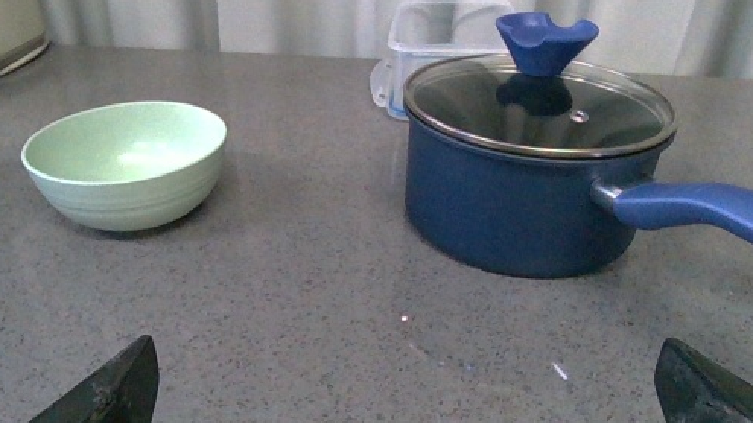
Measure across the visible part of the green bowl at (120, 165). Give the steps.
Physical size: about 12.5 cm
Edges: (25, 166), (221, 166)
Apparent size = 221 - 25 = 196 px
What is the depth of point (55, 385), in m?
0.300
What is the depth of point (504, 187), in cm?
34.7
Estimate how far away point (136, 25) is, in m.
0.808
